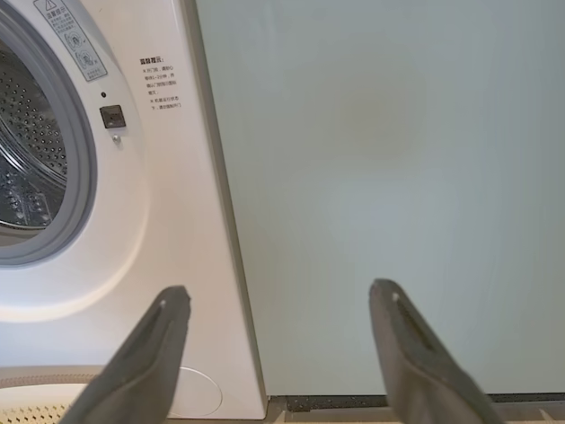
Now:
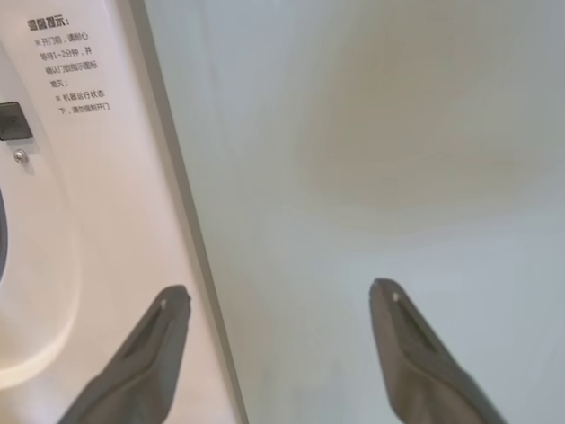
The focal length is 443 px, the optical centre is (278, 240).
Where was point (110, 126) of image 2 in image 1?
[179, 116]
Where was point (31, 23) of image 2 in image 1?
[142, 60]
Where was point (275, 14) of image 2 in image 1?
[272, 57]
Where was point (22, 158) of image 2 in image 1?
[117, 139]
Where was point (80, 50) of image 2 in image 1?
[167, 75]
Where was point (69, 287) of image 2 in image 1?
[136, 226]
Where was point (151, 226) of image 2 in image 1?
[198, 177]
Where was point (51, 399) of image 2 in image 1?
[111, 318]
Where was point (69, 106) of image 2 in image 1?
[157, 105]
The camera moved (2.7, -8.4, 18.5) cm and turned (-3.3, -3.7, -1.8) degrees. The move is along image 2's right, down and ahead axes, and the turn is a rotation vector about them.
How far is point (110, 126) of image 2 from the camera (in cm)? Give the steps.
Same point in image 1: (179, 116)
Lens distortion: small
Corrected for the turn = (179, 116) rotated by (3.3, 3.7, 1.8) degrees = (211, 87)
Shift in x = 211 - 110 = 101 px
Pixels from centre = 211 - 278 = -67 px
Depth = (focal length * move right - pixels from centre * move ahead) / shift = (443 * 2.7 - (-67) * 18.5) / 101 = (1196.1 - (-1239.5)) / 101 = 2435.6 / 101 = 24.1 cm
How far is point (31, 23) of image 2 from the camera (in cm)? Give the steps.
Same point in image 1: (142, 60)
Lens distortion: small
Corrected for the turn = (142, 60) rotated by (3.3, 3.7, 1.8) degrees = (176, 29)
Shift in x = 176 - 31 = 145 px
Pixels from centre = 176 - 278 = -102 px
Depth = (focal length * move right - pixels from centre * move ahead) / shift = (443 * 2.7 - (-102) * 18.5) / 145 = (1196.1 - (-1887)) / 145 = 3083.1 / 145 = 21.3 cm
